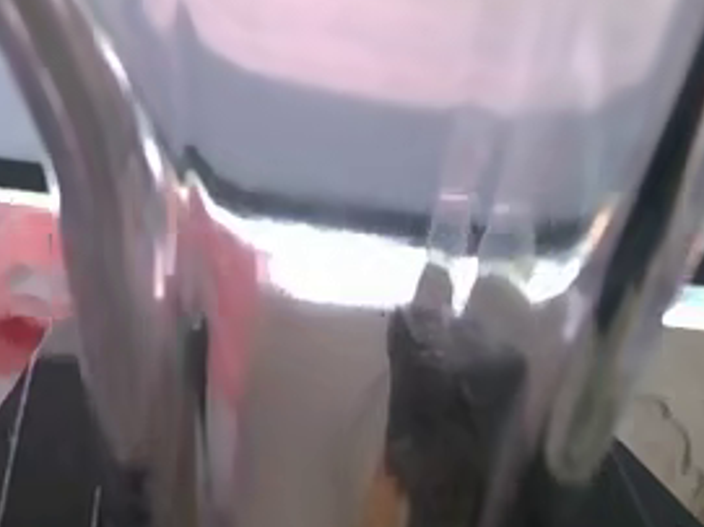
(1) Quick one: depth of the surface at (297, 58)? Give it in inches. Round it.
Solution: 5 in
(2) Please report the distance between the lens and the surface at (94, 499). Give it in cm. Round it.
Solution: 6 cm
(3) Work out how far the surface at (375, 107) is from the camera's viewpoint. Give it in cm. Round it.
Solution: 13 cm
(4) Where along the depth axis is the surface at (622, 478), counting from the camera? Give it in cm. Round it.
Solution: 8 cm
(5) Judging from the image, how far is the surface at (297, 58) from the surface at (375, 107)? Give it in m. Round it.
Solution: 0.01 m
